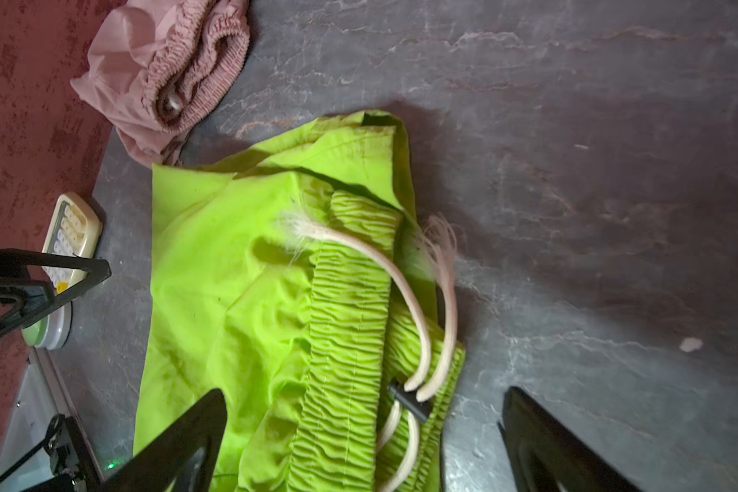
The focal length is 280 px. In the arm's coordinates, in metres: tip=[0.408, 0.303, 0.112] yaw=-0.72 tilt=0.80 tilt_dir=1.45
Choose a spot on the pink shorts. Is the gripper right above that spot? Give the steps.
Pink shorts: pixel (156, 65)
Where the gripper would land: (413, 369)
Gap right in the picture ≈ -0.262 m
Gap up in the picture ≈ 0.257 m
Picture right, in the arm's axes = (cos(yaw), sin(yaw)) = (cos(-0.72), sin(-0.72)) = (0.752, -0.659)
Picture up, in the arm's axes = (-sin(yaw), cos(yaw)) = (0.659, 0.752)
Move = gap right × picture right + gap up × picture up = -0.262 × (0.752, -0.659) + 0.257 × (0.659, 0.752) = (-0.028, 0.366) m
New position = tip + move = (0.408, 0.303) + (-0.028, 0.366) = (0.380, 0.669) m
Distance to move = √((-0.028)² + 0.366²) = 0.367 m
Lined up (within 0.02 m)? 0.367 ≥ 0.02, so no
